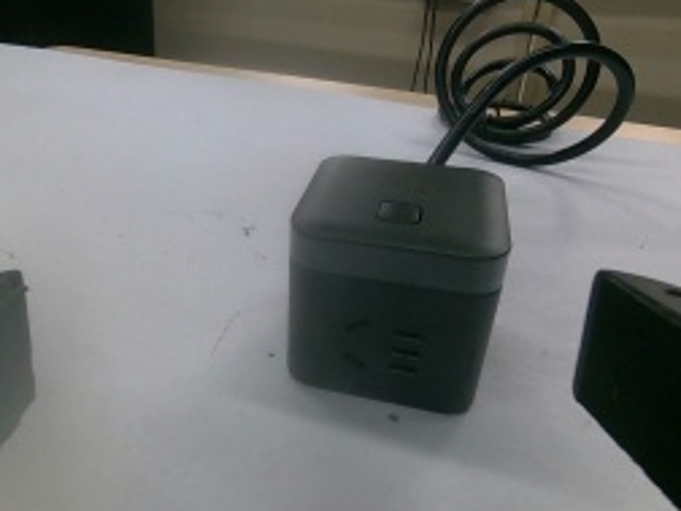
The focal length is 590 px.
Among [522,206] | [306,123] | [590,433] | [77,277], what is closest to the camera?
[590,433]

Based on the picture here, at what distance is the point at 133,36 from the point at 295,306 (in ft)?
4.043

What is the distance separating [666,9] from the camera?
127.2 centimetres

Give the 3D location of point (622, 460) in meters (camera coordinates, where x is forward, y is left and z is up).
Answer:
(0.175, -0.077, -0.057)

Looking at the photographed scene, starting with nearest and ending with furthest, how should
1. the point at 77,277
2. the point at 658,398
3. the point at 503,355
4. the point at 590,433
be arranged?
the point at 658,398
the point at 590,433
the point at 503,355
the point at 77,277

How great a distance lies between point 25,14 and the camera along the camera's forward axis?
0.931 meters

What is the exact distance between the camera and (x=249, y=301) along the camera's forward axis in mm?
225

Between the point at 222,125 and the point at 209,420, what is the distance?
26.1 cm

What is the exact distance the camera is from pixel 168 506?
147mm

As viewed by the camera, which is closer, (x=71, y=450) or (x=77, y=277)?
(x=71, y=450)

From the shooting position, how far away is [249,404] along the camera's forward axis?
0.591ft

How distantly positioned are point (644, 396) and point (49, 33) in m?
1.146

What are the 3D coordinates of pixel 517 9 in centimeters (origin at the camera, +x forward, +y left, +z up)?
(136.2, -38.2, 54.3)

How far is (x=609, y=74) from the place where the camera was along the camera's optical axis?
1355 mm

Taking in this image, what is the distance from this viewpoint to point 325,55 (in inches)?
60.14

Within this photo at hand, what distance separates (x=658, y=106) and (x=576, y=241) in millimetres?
1252

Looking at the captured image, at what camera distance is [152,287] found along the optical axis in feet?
0.749

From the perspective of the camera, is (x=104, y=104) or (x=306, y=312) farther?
(x=104, y=104)

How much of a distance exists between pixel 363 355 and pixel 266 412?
34mm

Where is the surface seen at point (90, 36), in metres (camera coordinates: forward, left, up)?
(1.089, 0.489, 0.431)

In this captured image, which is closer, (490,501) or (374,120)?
(490,501)

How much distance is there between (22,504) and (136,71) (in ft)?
1.413

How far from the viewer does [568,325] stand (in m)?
0.227
